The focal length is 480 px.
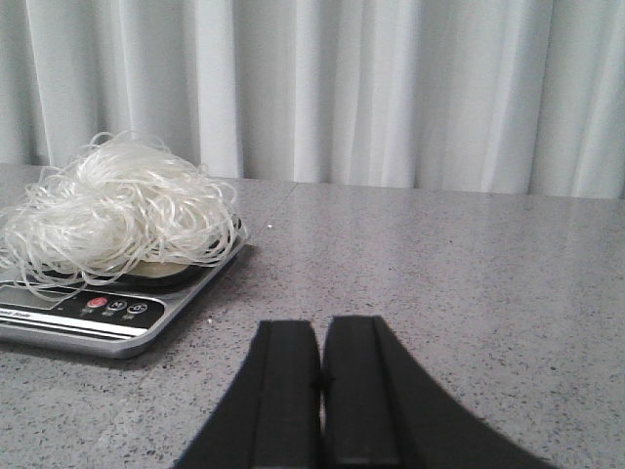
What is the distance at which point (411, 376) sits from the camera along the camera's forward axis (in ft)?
0.27

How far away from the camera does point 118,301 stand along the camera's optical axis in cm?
31.7

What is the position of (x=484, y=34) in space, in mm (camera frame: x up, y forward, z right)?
(249, 640, 231)

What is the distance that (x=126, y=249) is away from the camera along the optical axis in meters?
0.32

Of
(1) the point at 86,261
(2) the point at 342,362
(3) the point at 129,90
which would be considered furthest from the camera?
(3) the point at 129,90

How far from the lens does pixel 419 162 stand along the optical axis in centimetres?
70.8

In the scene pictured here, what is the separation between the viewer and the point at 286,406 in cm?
7.6

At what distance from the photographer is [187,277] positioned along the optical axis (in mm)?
342

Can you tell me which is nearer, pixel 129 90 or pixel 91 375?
pixel 91 375

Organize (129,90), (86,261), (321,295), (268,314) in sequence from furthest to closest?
(129,90) > (321,295) > (268,314) > (86,261)

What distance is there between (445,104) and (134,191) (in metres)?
0.49

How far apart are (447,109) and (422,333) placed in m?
0.44

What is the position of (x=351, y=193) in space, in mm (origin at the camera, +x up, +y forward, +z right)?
(41, 668, 58)

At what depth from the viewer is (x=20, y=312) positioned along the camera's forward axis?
1.010 ft

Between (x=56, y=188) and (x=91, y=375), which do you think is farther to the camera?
(x=56, y=188)

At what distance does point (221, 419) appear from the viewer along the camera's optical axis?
0.07 m

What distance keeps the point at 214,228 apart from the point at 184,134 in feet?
1.55

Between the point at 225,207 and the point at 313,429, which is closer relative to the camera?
the point at 313,429

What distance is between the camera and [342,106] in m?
0.71

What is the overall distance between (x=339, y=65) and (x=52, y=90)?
43.8cm

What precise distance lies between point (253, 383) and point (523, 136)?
26.57 inches

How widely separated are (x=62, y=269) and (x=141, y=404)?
0.12 m

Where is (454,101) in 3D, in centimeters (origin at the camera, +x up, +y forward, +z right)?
(17.2, 68.0, 20.4)
